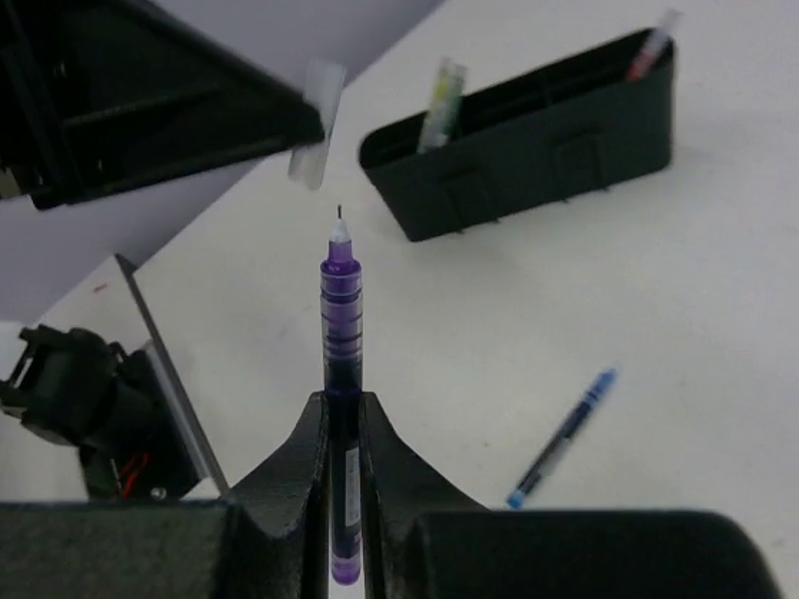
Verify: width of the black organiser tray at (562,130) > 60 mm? Yes.
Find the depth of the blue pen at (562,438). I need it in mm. 375 mm.
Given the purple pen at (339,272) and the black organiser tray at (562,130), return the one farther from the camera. The black organiser tray.
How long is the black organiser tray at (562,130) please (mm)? 225 mm.
